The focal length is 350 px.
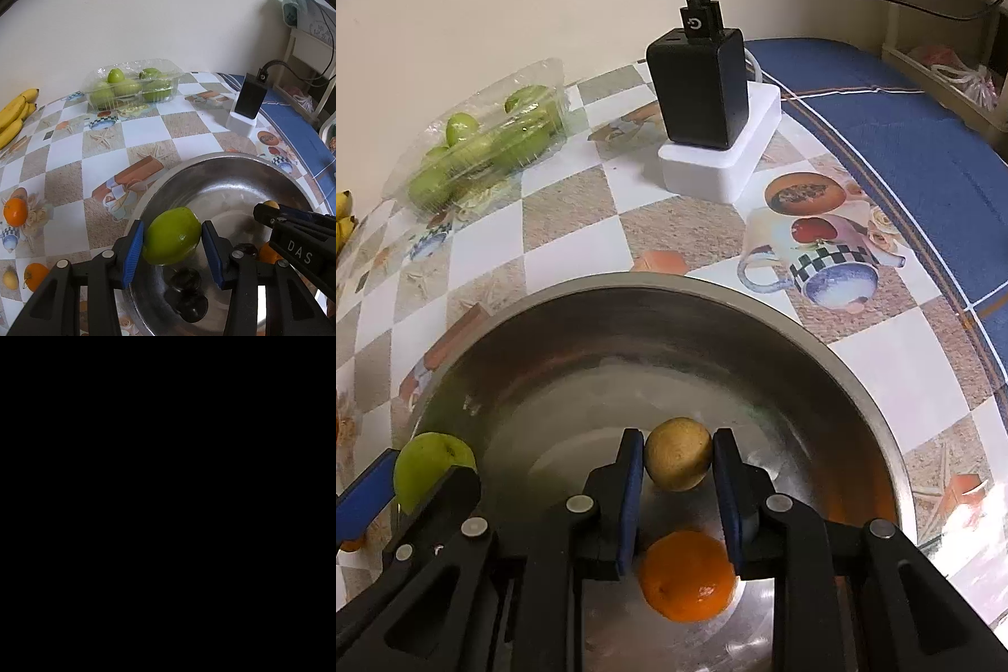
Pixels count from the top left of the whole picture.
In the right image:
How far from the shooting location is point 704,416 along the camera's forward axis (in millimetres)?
142

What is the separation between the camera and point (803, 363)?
0.118m

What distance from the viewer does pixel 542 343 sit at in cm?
15.3

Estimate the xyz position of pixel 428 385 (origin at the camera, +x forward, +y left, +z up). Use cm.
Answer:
(14.0, 12.2, -2.3)

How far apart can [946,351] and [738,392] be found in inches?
4.34

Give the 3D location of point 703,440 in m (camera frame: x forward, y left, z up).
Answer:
(0.112, -0.011, -0.035)

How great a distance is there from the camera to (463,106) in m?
0.253

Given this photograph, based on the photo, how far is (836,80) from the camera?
0.242m

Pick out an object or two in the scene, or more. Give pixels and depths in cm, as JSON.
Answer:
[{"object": "bowl", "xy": [806, 405], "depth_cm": 12.2}, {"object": "small round fruit", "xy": [678, 463], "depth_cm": 10.9}, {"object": "orange", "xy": [688, 577], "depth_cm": 9.2}, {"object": "desk", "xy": [575, 212], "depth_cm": 21.0}]

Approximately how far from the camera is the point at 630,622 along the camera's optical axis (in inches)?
4.38

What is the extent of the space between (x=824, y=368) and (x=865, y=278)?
0.076 m

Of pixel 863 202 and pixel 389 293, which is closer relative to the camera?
pixel 863 202

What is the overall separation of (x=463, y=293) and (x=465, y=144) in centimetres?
11.8

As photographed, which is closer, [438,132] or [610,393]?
[610,393]

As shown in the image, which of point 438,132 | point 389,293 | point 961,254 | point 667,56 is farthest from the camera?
point 438,132

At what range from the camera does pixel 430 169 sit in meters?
0.201

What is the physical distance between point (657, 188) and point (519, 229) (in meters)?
0.098

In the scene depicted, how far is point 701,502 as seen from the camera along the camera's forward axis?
0.129 meters
